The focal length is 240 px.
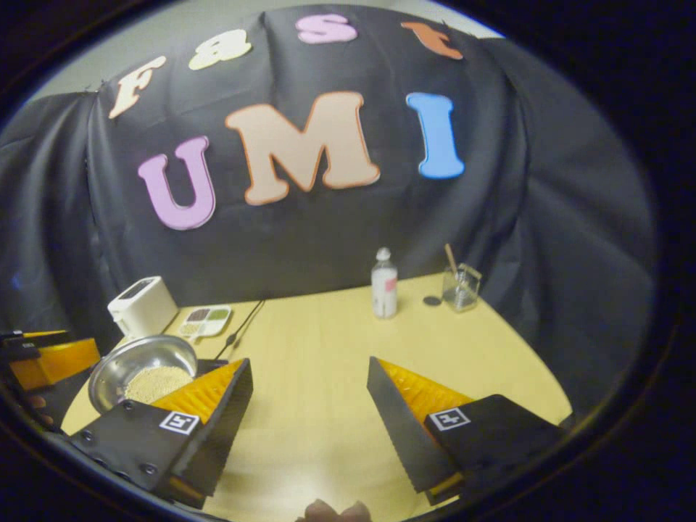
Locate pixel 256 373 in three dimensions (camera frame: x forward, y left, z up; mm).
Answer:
(416, 188, -275)

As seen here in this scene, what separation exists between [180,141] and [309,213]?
19.54 inches

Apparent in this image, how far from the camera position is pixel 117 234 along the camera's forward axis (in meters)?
0.52

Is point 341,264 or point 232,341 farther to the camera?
point 341,264

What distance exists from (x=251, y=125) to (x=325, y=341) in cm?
69.3

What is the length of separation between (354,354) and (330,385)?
103 mm

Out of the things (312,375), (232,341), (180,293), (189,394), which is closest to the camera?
(189,394)

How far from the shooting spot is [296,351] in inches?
19.18

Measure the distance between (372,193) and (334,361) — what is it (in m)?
0.52

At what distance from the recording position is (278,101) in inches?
19.72

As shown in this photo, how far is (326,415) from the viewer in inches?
12.58

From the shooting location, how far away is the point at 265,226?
0.64 meters

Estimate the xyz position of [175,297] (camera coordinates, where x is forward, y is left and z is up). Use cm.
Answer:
(66.6, 62.5, -15.2)

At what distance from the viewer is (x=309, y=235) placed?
2.219 feet

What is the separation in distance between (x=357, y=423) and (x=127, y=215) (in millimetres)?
946

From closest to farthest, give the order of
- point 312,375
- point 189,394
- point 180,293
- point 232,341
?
1. point 189,394
2. point 312,375
3. point 232,341
4. point 180,293

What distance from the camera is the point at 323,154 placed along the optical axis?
1.925 feet

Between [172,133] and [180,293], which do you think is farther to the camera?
[180,293]

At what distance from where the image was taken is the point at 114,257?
0.53 meters

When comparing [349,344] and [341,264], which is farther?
[341,264]

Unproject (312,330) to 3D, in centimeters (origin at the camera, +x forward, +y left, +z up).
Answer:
(56.7, 8.8, -20.2)

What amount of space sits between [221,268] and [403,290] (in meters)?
0.59

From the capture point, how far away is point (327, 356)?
0.47 m
